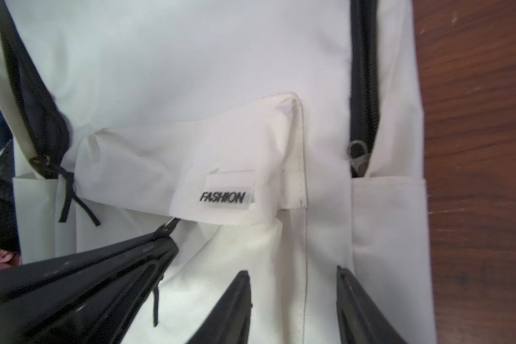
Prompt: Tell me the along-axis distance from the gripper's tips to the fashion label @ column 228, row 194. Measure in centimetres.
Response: 4

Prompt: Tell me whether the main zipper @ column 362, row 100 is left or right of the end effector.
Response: right

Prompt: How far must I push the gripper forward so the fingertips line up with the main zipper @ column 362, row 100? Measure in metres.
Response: 0.05

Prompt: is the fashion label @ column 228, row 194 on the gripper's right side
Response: No.

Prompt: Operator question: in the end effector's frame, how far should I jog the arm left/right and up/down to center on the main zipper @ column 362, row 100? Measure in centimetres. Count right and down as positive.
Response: 5, -7

